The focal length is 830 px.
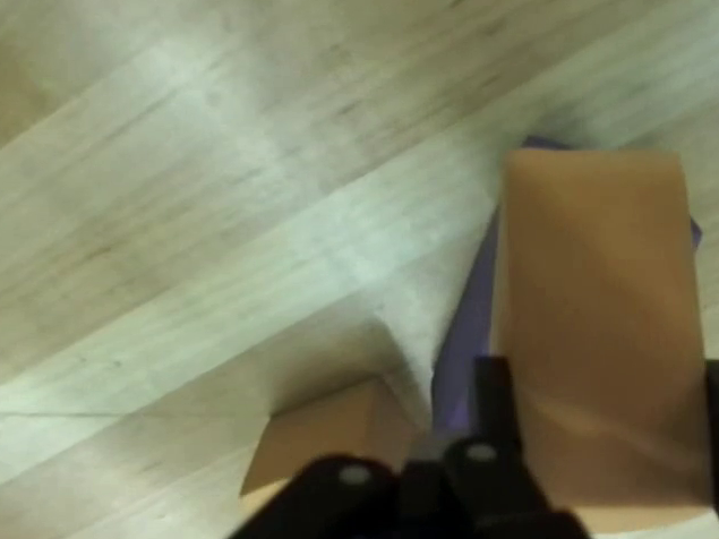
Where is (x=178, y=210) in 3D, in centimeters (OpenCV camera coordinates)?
(-4.7, -1.5, 22.9)

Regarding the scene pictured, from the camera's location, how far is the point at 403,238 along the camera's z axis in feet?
0.735

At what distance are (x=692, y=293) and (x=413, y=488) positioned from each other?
7.1 cm

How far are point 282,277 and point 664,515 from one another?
124 mm

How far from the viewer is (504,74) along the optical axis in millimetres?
204

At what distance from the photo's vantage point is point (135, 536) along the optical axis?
0.908ft

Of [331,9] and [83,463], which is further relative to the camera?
[83,463]

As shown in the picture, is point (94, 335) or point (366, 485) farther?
point (94, 335)

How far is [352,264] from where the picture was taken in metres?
0.229

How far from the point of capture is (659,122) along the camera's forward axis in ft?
0.667

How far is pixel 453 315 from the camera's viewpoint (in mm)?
231

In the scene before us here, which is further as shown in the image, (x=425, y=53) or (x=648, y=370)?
(x=425, y=53)

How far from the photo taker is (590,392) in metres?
0.149

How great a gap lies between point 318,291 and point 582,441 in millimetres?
105

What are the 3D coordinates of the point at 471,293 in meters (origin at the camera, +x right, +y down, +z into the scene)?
(0.030, 0.007, 0.221)

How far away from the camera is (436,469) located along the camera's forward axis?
0.415 feet

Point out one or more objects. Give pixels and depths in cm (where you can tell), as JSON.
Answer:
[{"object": "orange block", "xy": [600, 289], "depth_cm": 15.7}, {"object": "purple block", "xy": [470, 343]}]

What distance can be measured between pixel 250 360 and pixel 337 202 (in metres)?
0.056
